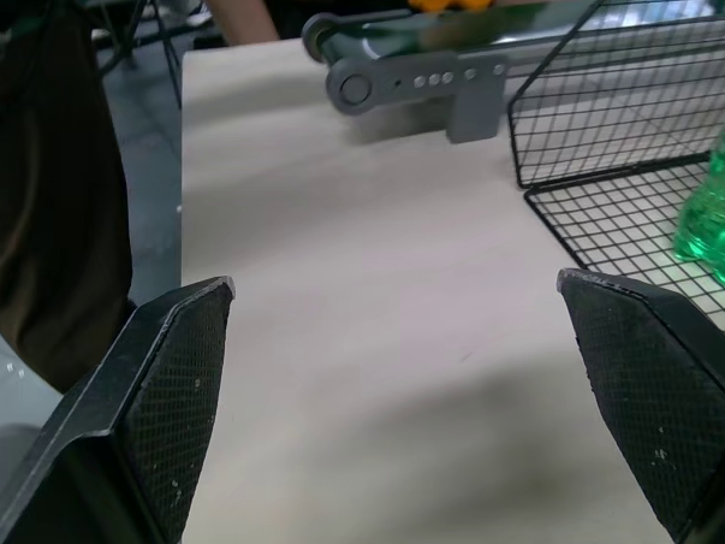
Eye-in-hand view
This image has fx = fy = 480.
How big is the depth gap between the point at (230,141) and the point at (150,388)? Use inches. About 13.3 inches
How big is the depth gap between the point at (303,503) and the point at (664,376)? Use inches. About 4.3 inches
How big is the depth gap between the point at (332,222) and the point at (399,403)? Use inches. About 4.1 inches
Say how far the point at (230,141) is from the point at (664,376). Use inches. About 15.2 inches
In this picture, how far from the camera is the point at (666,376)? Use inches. About 2.7 inches
